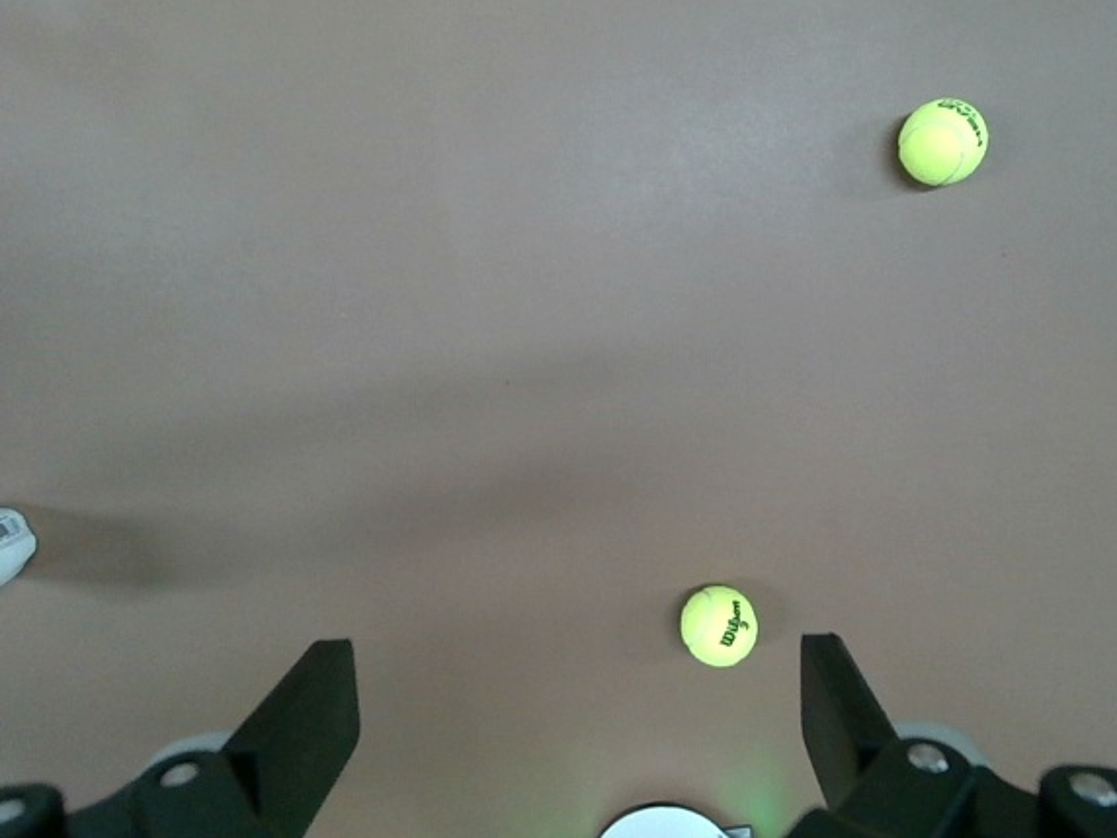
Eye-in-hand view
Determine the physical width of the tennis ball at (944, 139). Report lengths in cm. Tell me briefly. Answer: Best guess: 6.6 cm.
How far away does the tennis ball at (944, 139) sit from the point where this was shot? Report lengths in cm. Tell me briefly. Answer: Depth: 58.6 cm.
